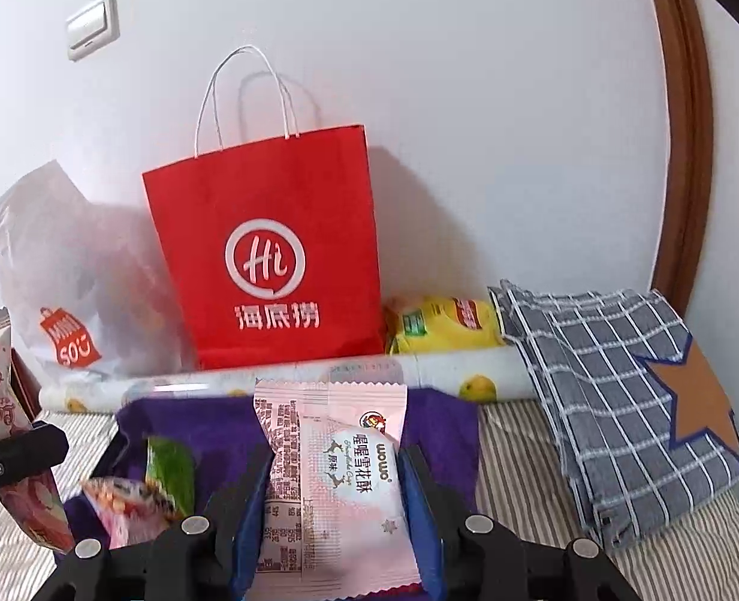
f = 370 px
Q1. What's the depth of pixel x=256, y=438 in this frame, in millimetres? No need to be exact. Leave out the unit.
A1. 328

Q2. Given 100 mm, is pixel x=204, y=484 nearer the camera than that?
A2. no

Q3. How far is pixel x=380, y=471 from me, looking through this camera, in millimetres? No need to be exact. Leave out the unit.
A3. 98

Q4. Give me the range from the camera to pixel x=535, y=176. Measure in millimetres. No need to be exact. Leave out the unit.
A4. 420

